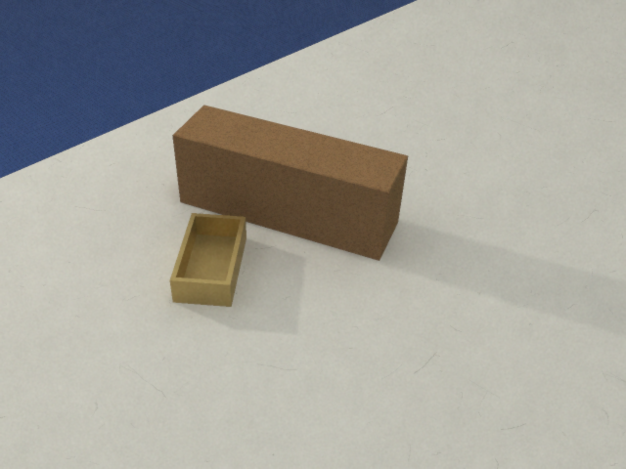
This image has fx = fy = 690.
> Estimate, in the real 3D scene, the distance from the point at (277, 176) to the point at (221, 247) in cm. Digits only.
7.2
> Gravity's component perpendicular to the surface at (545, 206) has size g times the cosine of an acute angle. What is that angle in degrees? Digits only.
0
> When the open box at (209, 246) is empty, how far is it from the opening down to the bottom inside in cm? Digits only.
1.9
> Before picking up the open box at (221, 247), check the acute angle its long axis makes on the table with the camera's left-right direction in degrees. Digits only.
86
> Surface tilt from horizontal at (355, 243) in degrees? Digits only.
90
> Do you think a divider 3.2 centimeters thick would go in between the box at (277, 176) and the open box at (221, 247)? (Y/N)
N
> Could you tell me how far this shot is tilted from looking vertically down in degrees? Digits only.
49
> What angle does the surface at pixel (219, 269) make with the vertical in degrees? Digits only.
90
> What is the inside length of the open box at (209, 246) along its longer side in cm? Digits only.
6.8
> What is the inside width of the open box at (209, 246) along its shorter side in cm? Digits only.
3.6
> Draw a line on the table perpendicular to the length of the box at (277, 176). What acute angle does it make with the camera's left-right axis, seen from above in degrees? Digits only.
70
